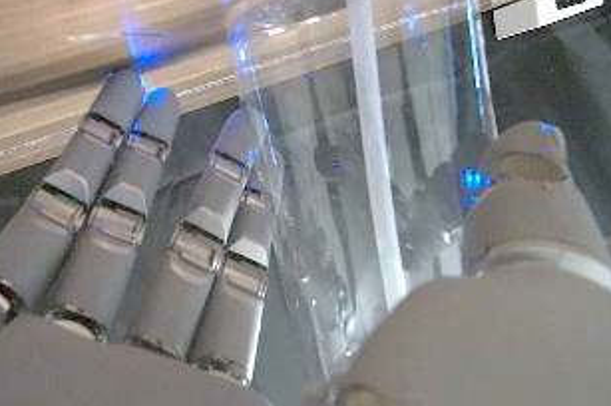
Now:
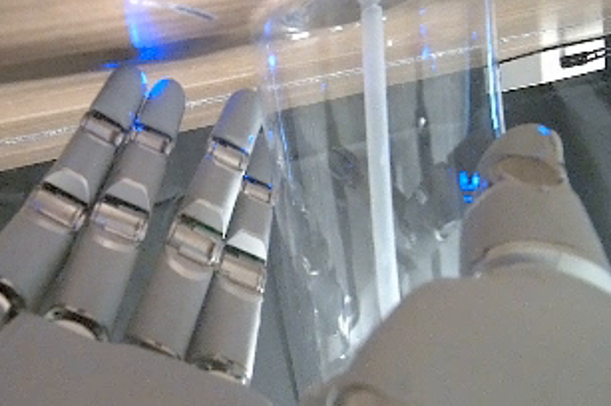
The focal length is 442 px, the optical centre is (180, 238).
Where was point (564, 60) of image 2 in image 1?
[560, 1]
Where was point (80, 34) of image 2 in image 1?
[40, 69]
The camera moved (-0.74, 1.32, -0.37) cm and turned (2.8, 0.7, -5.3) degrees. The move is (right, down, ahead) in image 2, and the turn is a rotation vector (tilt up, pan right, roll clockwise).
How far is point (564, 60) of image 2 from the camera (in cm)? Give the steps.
Same point in image 1: (560, 1)
Lens distortion: small, but non-square pixels can throw off triangulation
Depth ~ 77.0 cm
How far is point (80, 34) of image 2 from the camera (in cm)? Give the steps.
Same point in image 1: (40, 69)
Lens distortion: small, but non-square pixels can throw off triangulation
Depth ~ 12.4 cm
